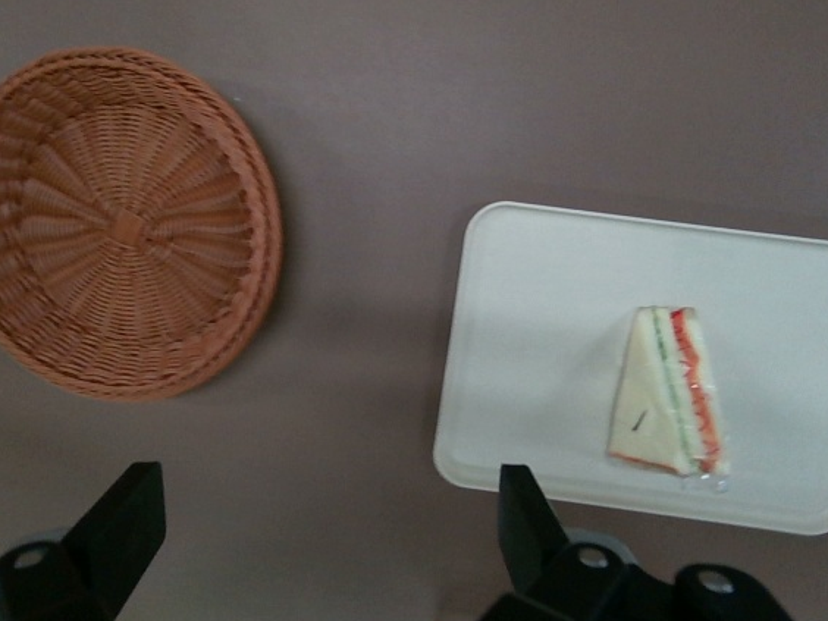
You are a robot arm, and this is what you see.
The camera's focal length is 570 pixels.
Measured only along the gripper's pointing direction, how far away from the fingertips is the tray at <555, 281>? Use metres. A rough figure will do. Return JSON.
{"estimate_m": 0.34}
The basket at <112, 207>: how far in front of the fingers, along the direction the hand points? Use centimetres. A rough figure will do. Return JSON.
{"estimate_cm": 36}
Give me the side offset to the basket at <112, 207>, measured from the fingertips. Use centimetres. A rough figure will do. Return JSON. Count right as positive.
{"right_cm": -22}
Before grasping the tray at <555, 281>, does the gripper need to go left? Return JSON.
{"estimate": false}
